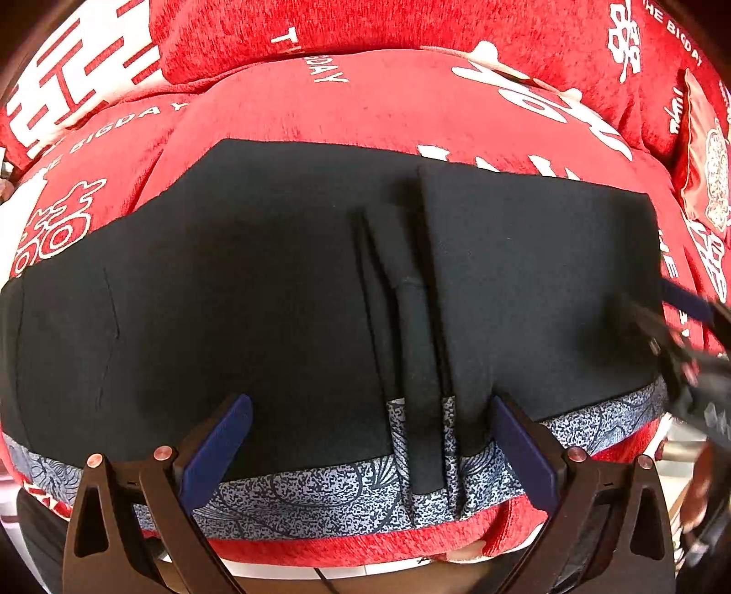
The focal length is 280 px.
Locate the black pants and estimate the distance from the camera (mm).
[273, 292], 114 mm
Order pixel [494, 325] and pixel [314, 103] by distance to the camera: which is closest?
pixel [494, 325]
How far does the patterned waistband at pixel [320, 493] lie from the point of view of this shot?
99 mm
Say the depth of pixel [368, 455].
102 mm
